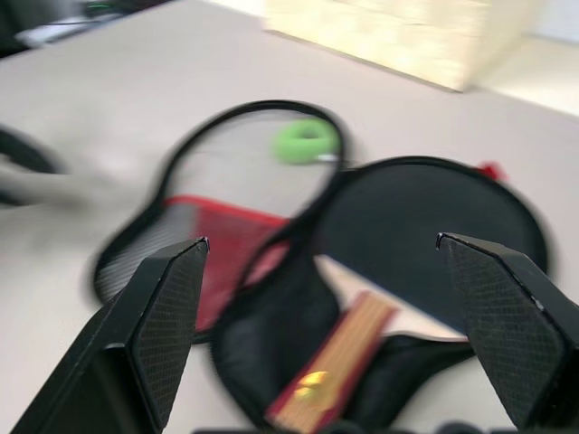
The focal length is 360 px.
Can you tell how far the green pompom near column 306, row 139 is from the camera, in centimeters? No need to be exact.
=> 34 centimeters
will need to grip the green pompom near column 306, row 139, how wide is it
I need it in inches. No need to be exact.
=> 2 inches
